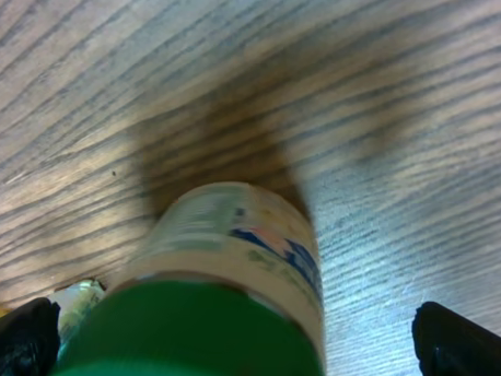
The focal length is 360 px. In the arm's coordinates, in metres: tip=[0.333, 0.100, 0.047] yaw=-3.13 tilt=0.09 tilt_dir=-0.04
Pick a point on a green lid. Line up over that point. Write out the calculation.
Green lid: at (174, 332)
Where the gripper would land: (258, 219)
Error right in the picture ≈ -0.011 m
Error up in the picture ≈ 0.018 m, ignoring height (the point only appears below the landing spot because of the viewpoint)
Picture right, in the arm's axes = (cos(yaw), sin(yaw)) = (cos(-3.13), sin(-3.13)) = (-1.000, -0.012)
Picture up, in the arm's axes = (-sin(yaw), cos(yaw)) = (0.012, -1.000)
Move = error right × picture right + error up × picture up = -0.011 × (-1.000, -0.012) + 0.018 × (0.012, -1.000) = (0.011, -0.018) m
Target = tip + move = (0.333, 0.100) + (0.011, -0.018) = (0.344, 0.082) m
Length of the move = √(0.011² + (-0.018)²) = 0.021 m
Already lined up (within 0.02 m)? 0.021 ≥ 0.02, so no
